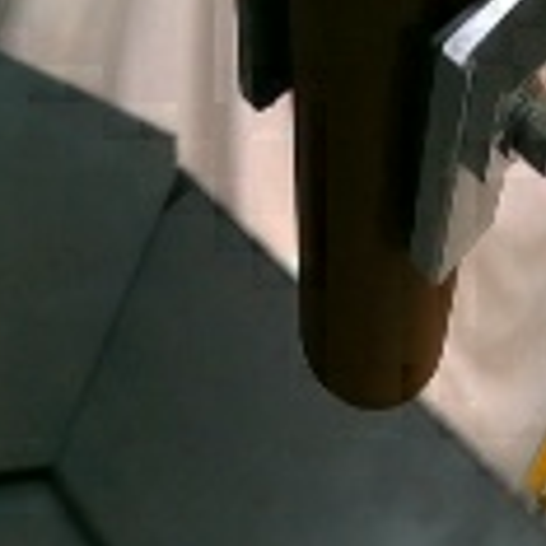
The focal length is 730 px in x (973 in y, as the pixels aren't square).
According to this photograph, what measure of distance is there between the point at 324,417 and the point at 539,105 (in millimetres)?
394

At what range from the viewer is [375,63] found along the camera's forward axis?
11.8cm

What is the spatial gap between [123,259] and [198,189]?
0.289 feet

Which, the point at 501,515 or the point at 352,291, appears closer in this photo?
the point at 352,291

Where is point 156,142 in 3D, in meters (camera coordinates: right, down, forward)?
(-0.094, -0.080, 0.603)

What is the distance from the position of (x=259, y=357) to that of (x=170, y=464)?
0.280 feet

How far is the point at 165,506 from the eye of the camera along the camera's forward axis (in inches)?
18.14

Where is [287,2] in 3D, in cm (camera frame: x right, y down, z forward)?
(0.3, -3.9, 14.1)

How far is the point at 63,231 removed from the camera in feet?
1.671

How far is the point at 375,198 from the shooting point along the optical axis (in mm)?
136

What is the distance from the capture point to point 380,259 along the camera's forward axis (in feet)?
0.478

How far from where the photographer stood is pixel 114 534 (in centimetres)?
45.3

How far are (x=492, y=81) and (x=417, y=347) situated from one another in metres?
0.070

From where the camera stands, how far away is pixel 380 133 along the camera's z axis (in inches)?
4.98

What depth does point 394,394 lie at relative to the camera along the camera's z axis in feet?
0.580

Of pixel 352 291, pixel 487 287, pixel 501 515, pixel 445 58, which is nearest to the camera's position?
pixel 445 58

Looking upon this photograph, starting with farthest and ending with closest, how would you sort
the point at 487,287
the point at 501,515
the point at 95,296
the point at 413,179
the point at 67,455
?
the point at 487,287
the point at 95,296
the point at 67,455
the point at 501,515
the point at 413,179

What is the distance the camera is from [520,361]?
566 mm

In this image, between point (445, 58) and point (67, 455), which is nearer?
point (445, 58)

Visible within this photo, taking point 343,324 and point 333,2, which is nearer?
point 333,2

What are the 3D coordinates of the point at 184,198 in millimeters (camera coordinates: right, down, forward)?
(-72, -46, 607)

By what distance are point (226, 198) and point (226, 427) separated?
24.9 cm

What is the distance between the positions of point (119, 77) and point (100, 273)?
0.317 meters
